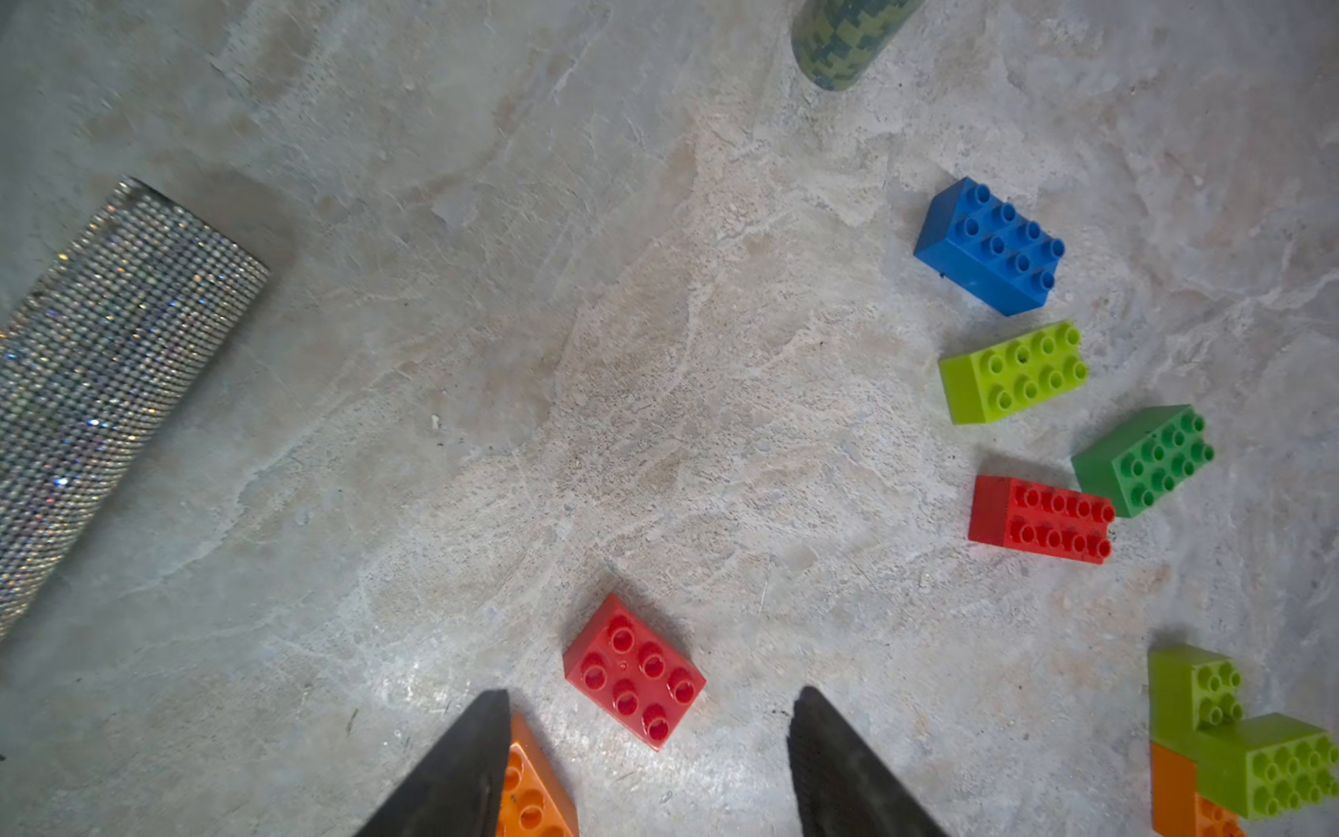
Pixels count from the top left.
Question: Quick check: how far is the lime brick located at (1192, 675) from the green brick located at (1011, 376)? Answer in metres. Just the number.
Answer: 0.181

Question: How wide should I open the fingers to get around the green brick located at (1011, 376)? Answer in metres. Just the number.
Answer: 0.030

Question: Which has the larger distance to the camera, the lime brick located at (1192, 675) or the orange brick located at (537, 806)?
Answer: lime brick

Question: real length of the green brick located at (1011, 376)? Answer in metres. Just the number.
Answer: 0.068

